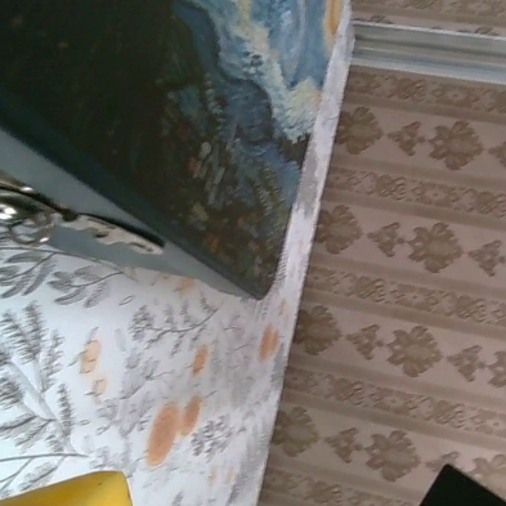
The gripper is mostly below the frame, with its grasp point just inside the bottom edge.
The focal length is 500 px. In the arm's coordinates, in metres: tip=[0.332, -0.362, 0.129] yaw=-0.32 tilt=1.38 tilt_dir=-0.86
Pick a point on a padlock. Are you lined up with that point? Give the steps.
Padlock: pixel (18, 220)
Going straight down, the gripper lands: left of the image
Error right in the image ≈ 0.031 m
Error up in the image ≈ 0.026 m
Image right, in the arm's axes = (cos(yaw), sin(yaw)) = (cos(-0.32), sin(-0.32)) = (0.949, -0.315)
Image up, in the arm's axes = (-sin(yaw), cos(yaw)) = (0.315, 0.949)
Move = error right · image right + error up · image up = 0.031 · (0.949, -0.315) + 0.026 · (0.315, 0.949) = (0.038, 0.015) m
New position = tip + move = (0.332, -0.362) + (0.038, 0.015) = (0.370, -0.347) m
Distance to move = √(0.038² + 0.015²) = 0.041 m
Lined up (within 0.02 m)? 0.041 ≥ 0.02, so no
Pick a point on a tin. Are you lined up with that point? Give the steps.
Tin: pixel (155, 113)
Going straight down, the gripper lands: left of the image
Error right in the image ≈ 0.038 m
Error up in the image ≈ 0.050 m
Image right, in the arm's axes = (cos(yaw), sin(yaw)) = (cos(-0.32), sin(-0.32)) = (0.949, -0.315)
Image up, in the arm's axes = (-sin(yaw), cos(yaw)) = (0.315, 0.949)
Move = error right · image right + error up · image up = 0.038 · (0.949, -0.315) + 0.050 · (0.315, 0.949) = (0.052, 0.035) m
New position = tip + move = (0.332, -0.362) + (0.052, 0.035) = (0.384, -0.327) m
Distance to move = √(0.052² + 0.035²) = 0.063 m
Lined up (within 0.02 m)? 0.063 ≥ 0.02, so no
